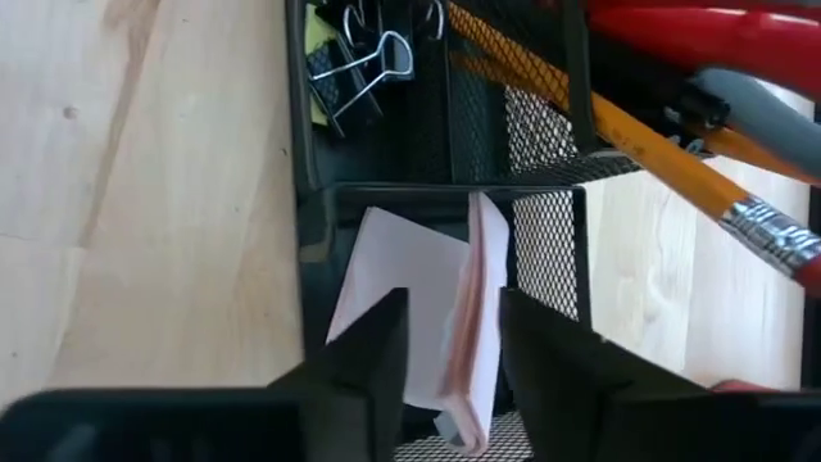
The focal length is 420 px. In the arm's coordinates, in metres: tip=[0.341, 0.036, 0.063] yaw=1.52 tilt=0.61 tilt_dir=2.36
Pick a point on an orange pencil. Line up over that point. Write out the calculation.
Orange pencil: at (616, 128)
Where the gripper would land: (374, 290)
Offset right in the image: about 0.028 m
Offset up in the image: about 0.042 m
Image right, in the arm's axes = (cos(yaw), sin(yaw)) = (cos(1.52), sin(1.52)) = (0.051, 0.999)
Image up, in the arm's axes = (-sin(yaw), cos(yaw)) = (-0.999, 0.051)
Move = offset right * image right + offset up * image up = 0.028 * (0.051, 0.999) + 0.042 * (-0.999, 0.051) = (-0.041, 0.030) m
Goal = tip + move = (0.341, 0.036) + (-0.041, 0.030) = (0.300, 0.066) m
Length of the move = sqrt((-0.041)^2 + 0.030^2) = 0.051 m
Lined up before moving (within 0.02 m)? 0.051 >= 0.02, so no
